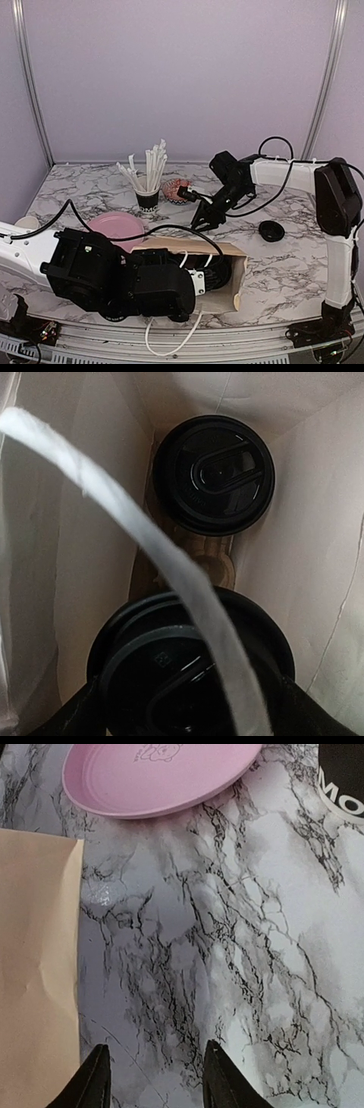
(1) Estimate the real-world distance between the desk seen at <259, 933> and the spot at <172, 935>. Use cm.
Solution: 5.9 centimeters
(2) How far is the desk seen at <259, 933> from me, looking through this camera (cm)?
Solution: 16.7 centimeters
(3) distance camera the spot at <142, 957>
Use cm.
Solution: 18.2 centimeters
(4) Depth of the spot at <172, 935> from the viewer (cm)?
Solution: 18.1 centimeters
(5) Say which is more distant from the camera: the spot at <242, 763> or the spot at <65, 866>.
Solution: the spot at <242, 763>
(6) The spot at <239, 935> — depth (cm)?
Solution: 17.0 centimeters
(7) So how far is the spot at <242, 763> from the spot at <142, 957> (cm)?
Solution: 16.5 centimeters
(8) How far back from the lens is the spot at <159, 1087> (cm)?
Solution: 15.9 centimeters
